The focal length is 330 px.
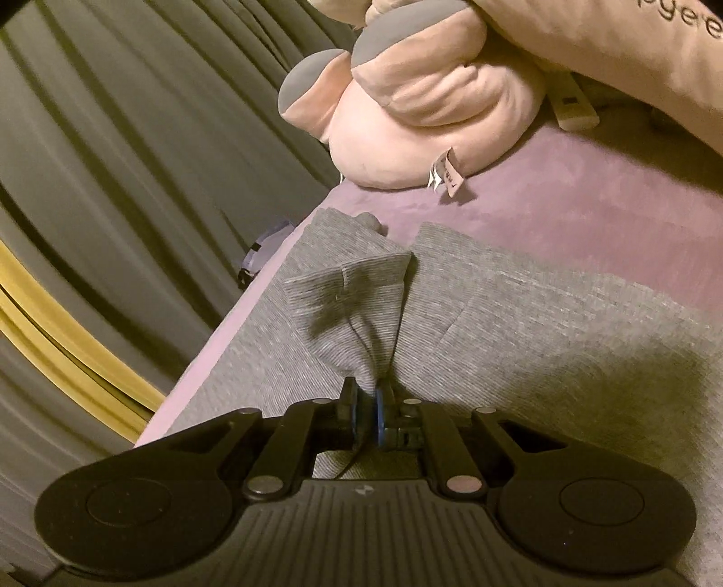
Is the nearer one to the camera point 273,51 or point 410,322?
point 410,322

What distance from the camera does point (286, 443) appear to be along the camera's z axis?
0.226 feet

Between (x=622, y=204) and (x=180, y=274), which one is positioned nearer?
(x=622, y=204)

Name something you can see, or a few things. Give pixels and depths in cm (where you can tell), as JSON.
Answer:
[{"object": "grey pants", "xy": [520, 325]}, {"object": "pink plush toy", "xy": [420, 118], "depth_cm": 19.6}]

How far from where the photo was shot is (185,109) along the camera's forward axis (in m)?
0.806

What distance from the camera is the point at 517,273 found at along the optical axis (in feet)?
0.480

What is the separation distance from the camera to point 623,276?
11.6cm

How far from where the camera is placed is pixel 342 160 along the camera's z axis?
0.942 feet

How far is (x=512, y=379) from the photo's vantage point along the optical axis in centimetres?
11.2

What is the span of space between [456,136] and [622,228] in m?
0.124

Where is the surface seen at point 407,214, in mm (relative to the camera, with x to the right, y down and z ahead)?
(33, -66, 246)

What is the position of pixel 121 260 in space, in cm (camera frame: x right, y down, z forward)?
(-71.1, -12.1, 79.3)

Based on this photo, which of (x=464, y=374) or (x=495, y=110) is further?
(x=495, y=110)

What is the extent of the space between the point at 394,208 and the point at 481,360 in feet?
0.561

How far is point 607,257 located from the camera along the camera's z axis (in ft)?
0.417

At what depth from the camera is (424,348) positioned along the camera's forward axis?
142mm

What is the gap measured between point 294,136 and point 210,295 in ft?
1.960

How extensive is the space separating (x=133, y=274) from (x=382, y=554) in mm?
1044
